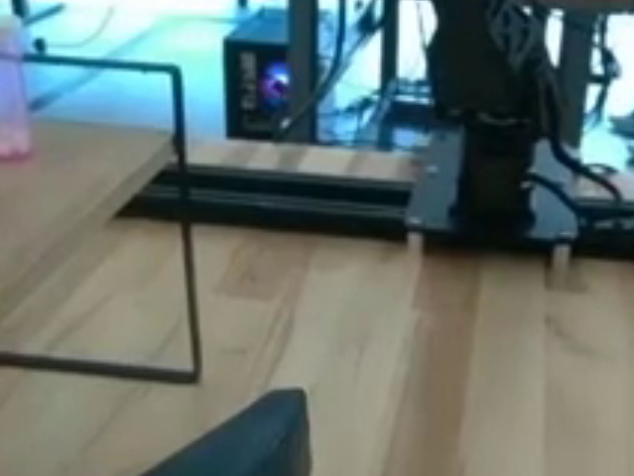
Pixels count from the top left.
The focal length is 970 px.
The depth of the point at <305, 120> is two hundred twenty-one centimetres.
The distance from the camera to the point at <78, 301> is sixty-five centimetres.
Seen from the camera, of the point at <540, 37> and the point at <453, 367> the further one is the point at <540, 37>.
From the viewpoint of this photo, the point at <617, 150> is three hundred eleven centimetres away.
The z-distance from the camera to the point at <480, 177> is seventy-one centimetres.
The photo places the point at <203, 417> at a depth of fifty-three centimetres.
